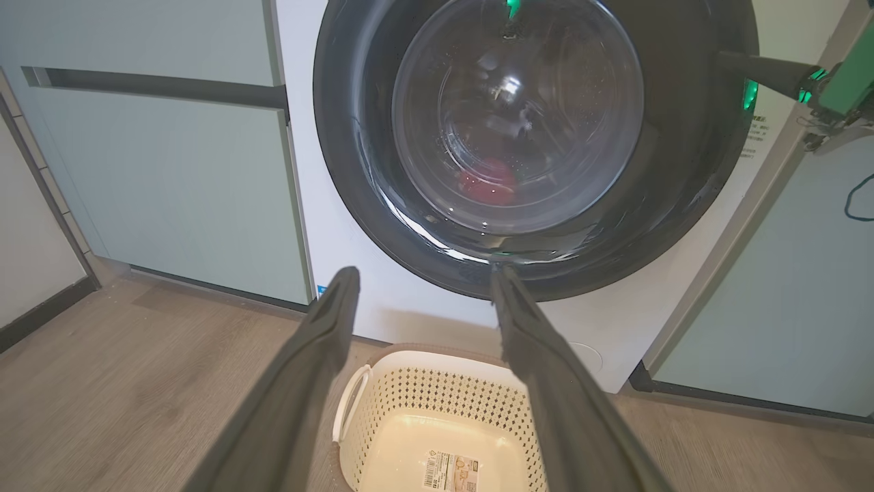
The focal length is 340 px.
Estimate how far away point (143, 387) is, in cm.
62.6
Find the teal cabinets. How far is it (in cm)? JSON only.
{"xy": [171, 171], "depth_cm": 58.3}
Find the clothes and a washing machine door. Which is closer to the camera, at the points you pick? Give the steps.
Clothes: at (488, 184), depth ≈ 47.3 cm
Washing machine door: at (683, 171), depth ≈ 35.9 cm
Depths: 35.9 < 47.3
Closer: washing machine door
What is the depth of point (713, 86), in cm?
31.5
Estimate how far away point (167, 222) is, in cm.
65.9
